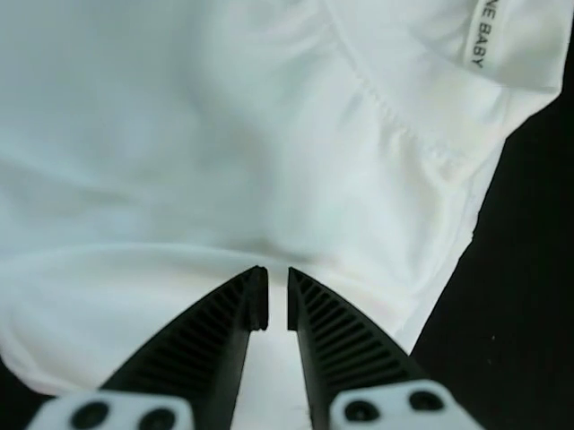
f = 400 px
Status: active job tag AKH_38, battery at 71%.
Query: am i right that pixel (x=494, y=56) is further from camera than pixel (x=422, y=415)
Format: JSON
Result: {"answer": true}
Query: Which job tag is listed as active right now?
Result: The active job tag is AKH_38.
Query: How far is the side label at pixel (x=489, y=35) away from pixel (x=422, y=415), in cm? Round it. Format: JSON
Result: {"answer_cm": 14}
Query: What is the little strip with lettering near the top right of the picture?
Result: It is a small white fabric tag with dark printed letters, sewn onto the cloth.
Query: Give the depth of the side label at pixel (x=489, y=35) relative to the camera. [cm] Round it. Format: JSON
Result: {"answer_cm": 15}
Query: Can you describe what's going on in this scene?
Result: A pale fabric item with visible seams lies loosely spread over a black surface. Two dark, ridged gripper fingers on light mounts reach in from the bottom edge, over the fabric.
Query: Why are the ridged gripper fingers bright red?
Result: They aren't red; they're black.
